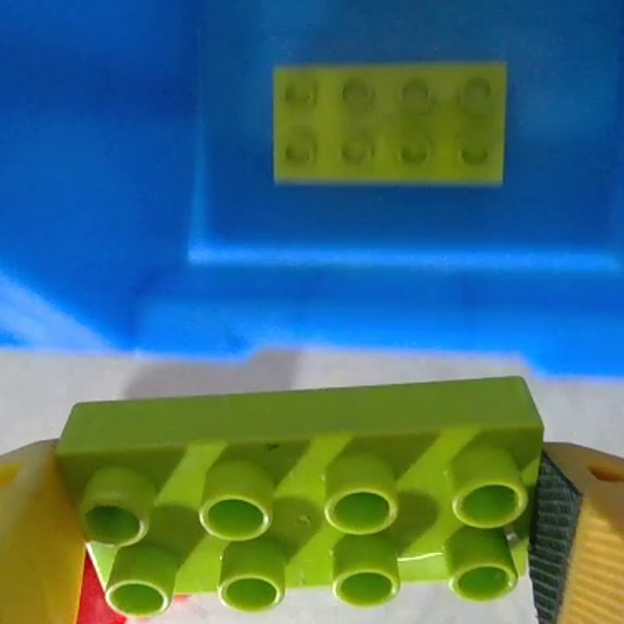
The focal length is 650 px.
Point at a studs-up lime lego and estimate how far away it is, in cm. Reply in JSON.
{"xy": [368, 123], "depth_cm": 18.0}
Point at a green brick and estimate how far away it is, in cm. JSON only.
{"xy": [358, 492], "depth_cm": 8.5}
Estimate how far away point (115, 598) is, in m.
0.089
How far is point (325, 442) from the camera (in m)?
0.083
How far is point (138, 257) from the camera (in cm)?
16.5
